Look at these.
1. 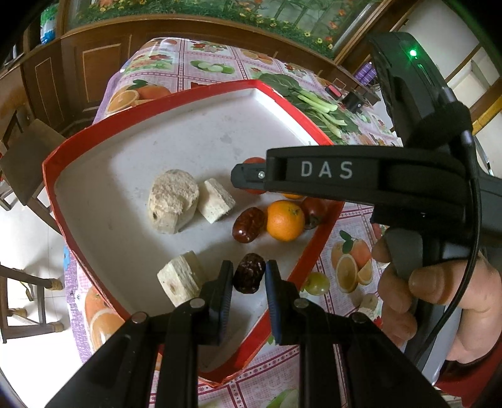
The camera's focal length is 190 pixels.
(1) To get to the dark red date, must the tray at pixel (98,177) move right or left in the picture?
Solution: right
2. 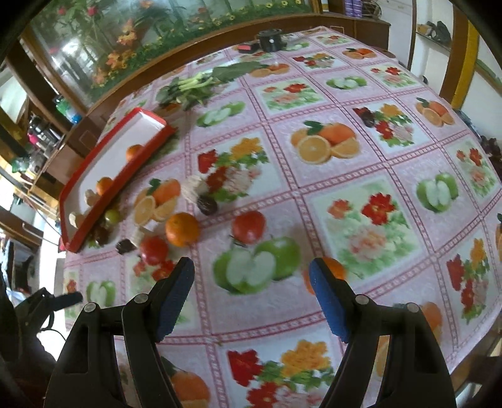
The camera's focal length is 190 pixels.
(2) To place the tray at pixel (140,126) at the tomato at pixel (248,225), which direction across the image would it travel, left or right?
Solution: right
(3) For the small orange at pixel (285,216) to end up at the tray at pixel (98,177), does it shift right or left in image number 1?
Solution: left
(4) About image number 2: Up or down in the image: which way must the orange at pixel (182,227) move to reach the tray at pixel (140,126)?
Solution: up
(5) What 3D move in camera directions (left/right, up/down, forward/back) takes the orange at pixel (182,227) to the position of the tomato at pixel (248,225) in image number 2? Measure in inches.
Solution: 2.6 to the right; 0.1 up; 0.5 back
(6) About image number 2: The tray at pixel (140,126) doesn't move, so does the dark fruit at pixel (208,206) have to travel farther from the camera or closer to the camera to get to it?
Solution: farther
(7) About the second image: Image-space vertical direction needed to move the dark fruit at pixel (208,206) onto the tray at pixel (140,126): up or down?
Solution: up
